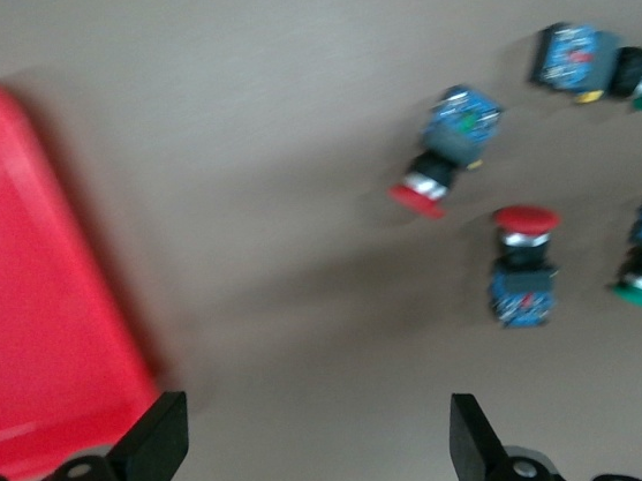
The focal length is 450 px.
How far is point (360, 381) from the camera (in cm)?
34.4
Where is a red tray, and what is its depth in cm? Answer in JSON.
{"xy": [63, 383], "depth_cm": 33.4}
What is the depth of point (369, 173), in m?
0.30
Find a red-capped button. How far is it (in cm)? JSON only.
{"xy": [525, 219], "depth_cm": 29.1}
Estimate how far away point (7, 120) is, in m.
0.27
